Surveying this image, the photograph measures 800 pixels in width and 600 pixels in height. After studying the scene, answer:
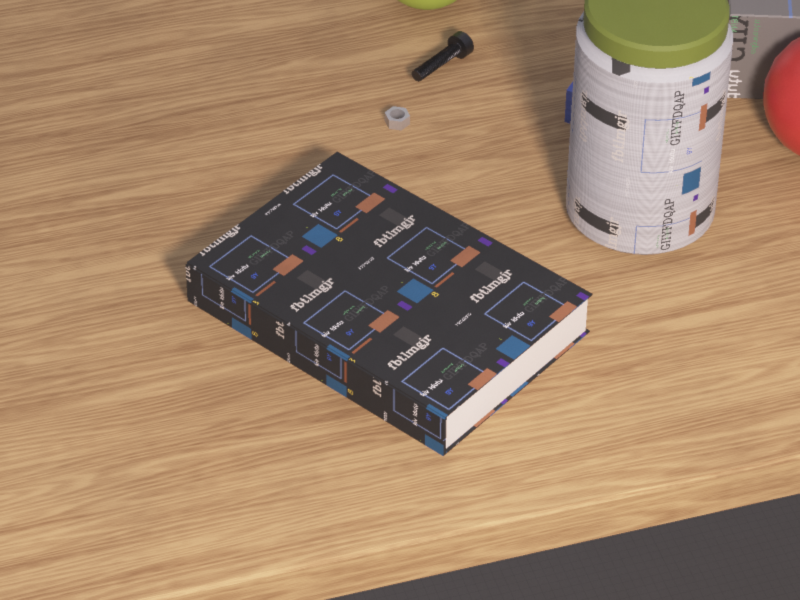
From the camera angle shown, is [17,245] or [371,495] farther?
[17,245]

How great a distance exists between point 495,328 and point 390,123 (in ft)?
0.675

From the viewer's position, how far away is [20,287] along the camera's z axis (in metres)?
1.631

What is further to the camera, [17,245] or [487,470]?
[17,245]

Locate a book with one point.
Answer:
(389, 301)

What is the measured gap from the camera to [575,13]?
1.816 meters

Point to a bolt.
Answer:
(454, 49)

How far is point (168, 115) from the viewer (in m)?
1.741

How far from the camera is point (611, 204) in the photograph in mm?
1629

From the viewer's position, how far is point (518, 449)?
154.4 centimetres

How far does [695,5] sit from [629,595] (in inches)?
38.91

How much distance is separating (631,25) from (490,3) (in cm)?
26.5

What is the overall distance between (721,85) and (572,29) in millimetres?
228

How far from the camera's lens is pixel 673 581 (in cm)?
249.7

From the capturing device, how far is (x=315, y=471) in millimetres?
1531

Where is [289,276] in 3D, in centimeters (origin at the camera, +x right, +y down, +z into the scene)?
(-5.9, -1.3, 159.8)

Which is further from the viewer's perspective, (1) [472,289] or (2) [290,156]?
(2) [290,156]

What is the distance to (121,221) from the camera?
1.672m

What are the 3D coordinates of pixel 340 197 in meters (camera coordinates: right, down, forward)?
(-0.033, -0.056, 1.646)
